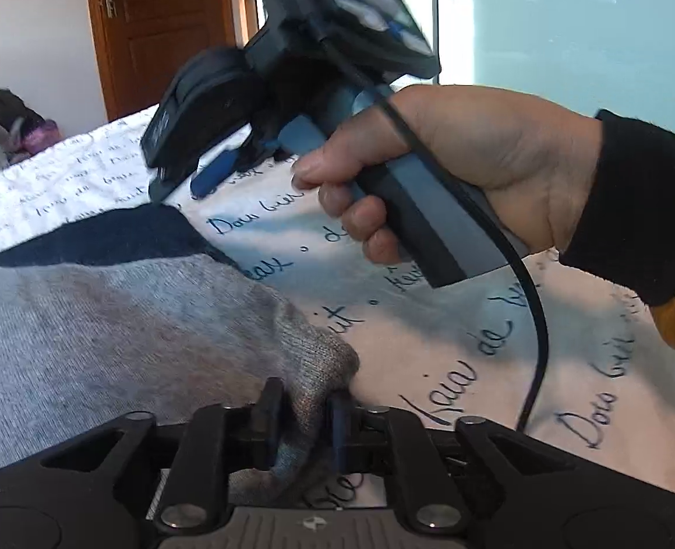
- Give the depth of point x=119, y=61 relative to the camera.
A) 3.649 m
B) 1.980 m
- B) 1.980 m
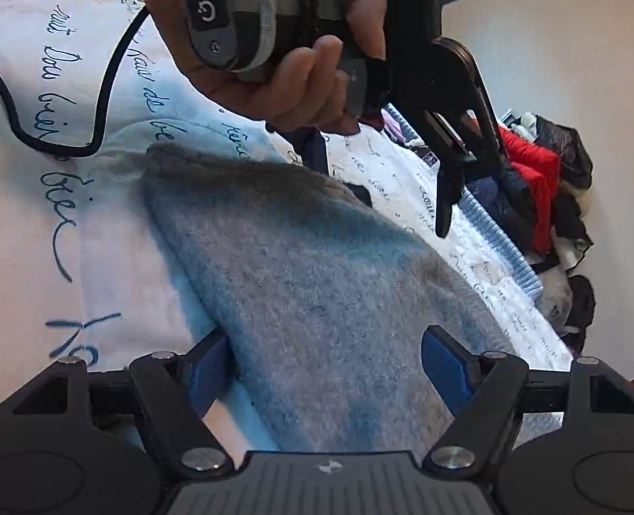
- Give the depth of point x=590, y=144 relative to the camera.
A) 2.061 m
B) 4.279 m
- A) 2.061 m
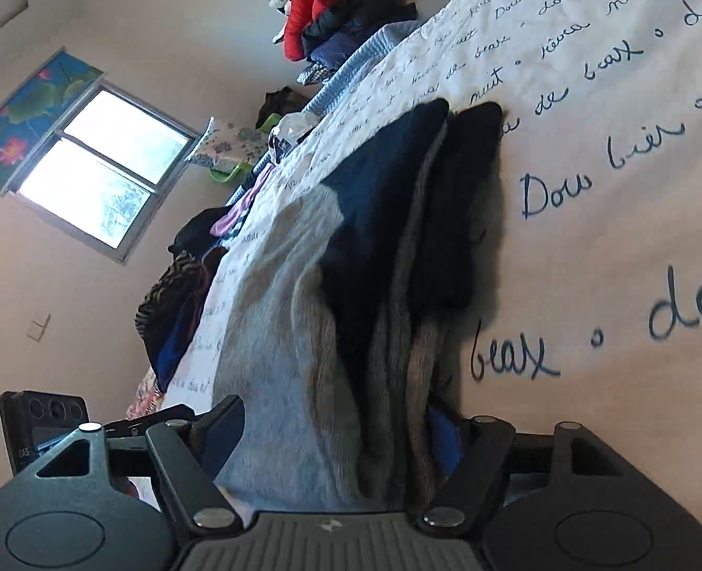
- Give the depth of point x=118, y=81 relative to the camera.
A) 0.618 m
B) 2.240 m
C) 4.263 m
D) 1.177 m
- B) 2.240 m
